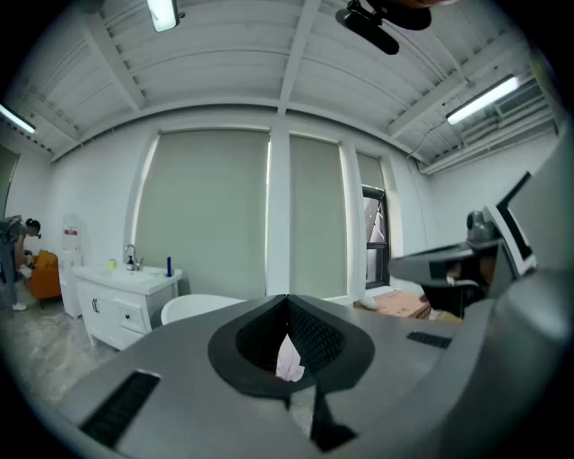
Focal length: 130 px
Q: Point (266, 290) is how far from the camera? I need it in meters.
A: 1.243 meters.
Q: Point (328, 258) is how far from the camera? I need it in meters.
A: 1.516 meters.
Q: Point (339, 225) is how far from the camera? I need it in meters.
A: 1.589 meters.
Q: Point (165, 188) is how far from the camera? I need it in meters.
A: 1.229 meters.
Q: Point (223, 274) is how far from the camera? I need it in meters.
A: 1.274 meters.
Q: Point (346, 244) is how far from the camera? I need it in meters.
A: 1.582 meters.
